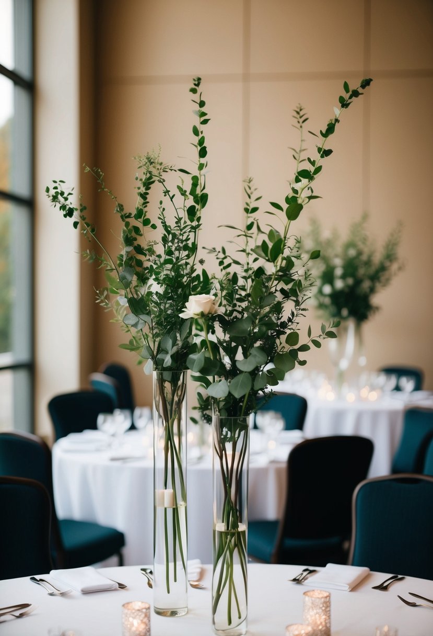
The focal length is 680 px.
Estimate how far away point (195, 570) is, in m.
1.934
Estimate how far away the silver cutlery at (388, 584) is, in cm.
186.2
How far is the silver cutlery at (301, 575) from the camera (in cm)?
190.3
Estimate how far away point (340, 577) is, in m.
1.874
